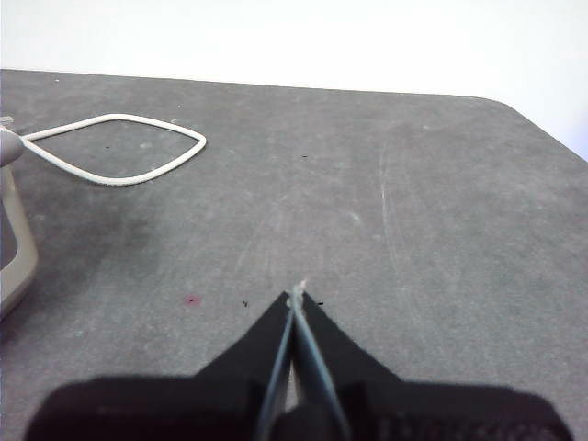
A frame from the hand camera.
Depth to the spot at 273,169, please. That's 0.455 metres.
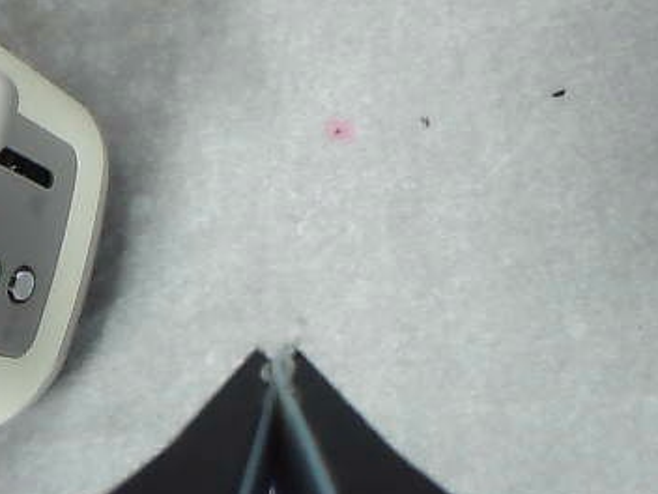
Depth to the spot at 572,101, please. That's 0.331 metres.
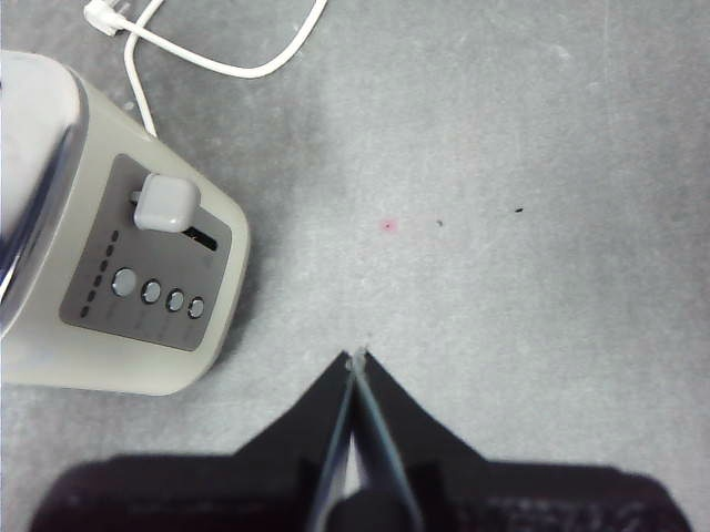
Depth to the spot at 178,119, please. That's 0.427 metres.
